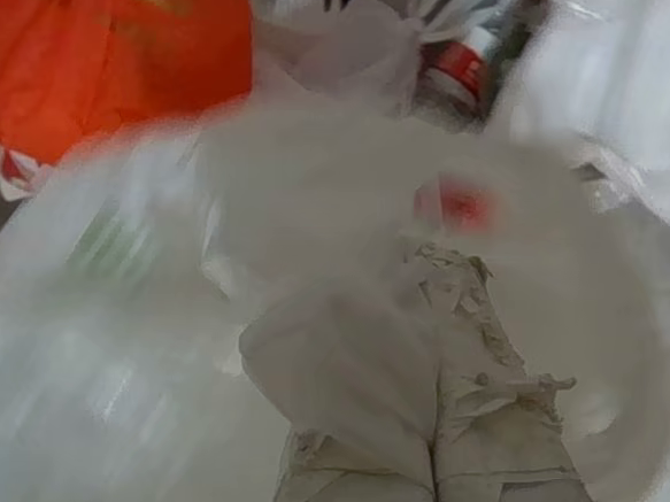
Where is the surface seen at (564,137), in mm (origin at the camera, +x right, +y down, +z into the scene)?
(212, -104, 695)

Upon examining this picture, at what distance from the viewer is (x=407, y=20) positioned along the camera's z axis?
0.764 meters

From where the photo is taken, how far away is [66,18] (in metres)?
0.570

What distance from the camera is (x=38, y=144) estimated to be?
58.3 centimetres

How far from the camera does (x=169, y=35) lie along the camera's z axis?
1.914ft

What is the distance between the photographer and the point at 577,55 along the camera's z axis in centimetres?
69.4

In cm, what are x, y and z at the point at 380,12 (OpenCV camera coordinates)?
(4.6, -23.6, 76.2)

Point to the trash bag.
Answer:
[87, 414]

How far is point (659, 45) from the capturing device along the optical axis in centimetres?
65.7

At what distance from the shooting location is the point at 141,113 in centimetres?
57.6

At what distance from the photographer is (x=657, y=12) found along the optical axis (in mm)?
655
